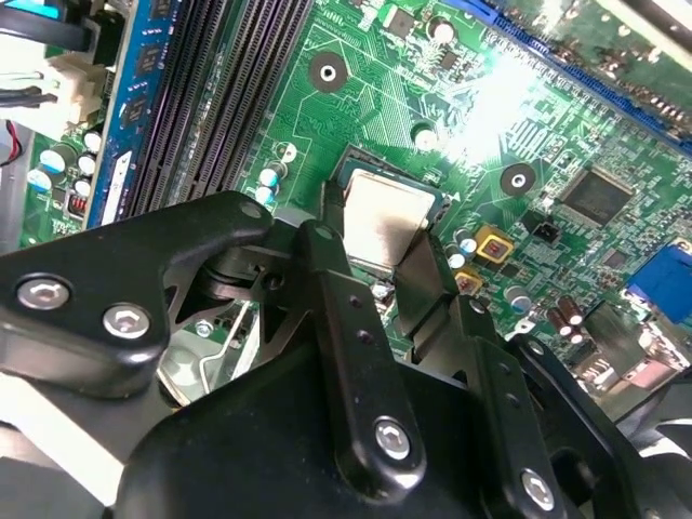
(1) Pixel x=495, y=62 or pixel x=53, y=308: which one is nearer the camera?
Solution: Pixel x=53, y=308.
(2) Pixel x=363, y=17 or the dully shining cpu near x=380, y=223: which one is nearer the camera?
Solution: Pixel x=363, y=17.
(3) Pixel x=611, y=377 or pixel x=277, y=48: which one is nearer the camera?
Solution: Pixel x=277, y=48.
(4) The green motherboard near x=497, y=87 or pixel x=227, y=396: which one is nearer the camera?
Solution: Pixel x=227, y=396.
(5) How far away does pixel x=518, y=314 sit from the point where this was shot? (in cm)
Solution: 18.4 centimetres.
(6) Find the distance between the green motherboard near x=497, y=87 and pixel x=277, y=48. (in cm)
Solution: 7.0 centimetres.
(7) Estimate how far pixel x=227, y=396 lies from the dully shining cpu near x=380, y=223 in the physical scene. (in cm)
Solution: 10.0 centimetres.
(8) Compute the norm of the vector from pixel x=53, y=308 to pixel x=495, y=62. (in cm)
Solution: 13.3 centimetres.
